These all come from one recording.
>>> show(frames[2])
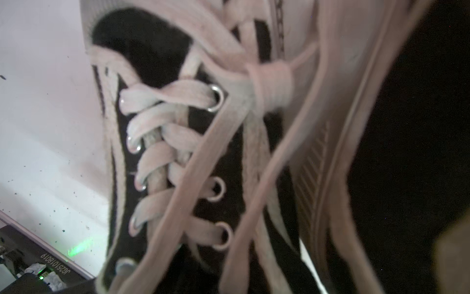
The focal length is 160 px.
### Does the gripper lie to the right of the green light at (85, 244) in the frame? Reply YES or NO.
YES.

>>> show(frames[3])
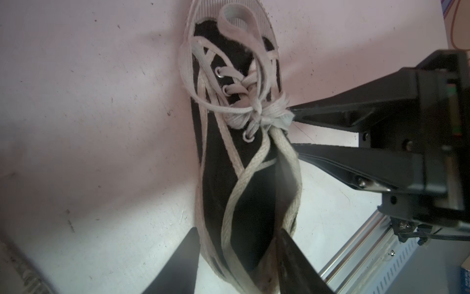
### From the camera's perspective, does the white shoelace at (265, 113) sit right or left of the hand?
Right.

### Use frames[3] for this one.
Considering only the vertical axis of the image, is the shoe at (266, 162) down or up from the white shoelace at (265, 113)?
Down.

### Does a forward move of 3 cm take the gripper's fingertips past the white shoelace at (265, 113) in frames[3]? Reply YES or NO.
NO.

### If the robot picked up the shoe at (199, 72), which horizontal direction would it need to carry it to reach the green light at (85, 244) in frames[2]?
Left.

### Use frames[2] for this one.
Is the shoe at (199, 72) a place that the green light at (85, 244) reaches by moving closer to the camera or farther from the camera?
Closer.

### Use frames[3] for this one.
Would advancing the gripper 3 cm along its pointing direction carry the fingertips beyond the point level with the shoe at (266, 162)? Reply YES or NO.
NO.

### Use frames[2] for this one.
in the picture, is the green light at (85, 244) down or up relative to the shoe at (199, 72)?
Down.

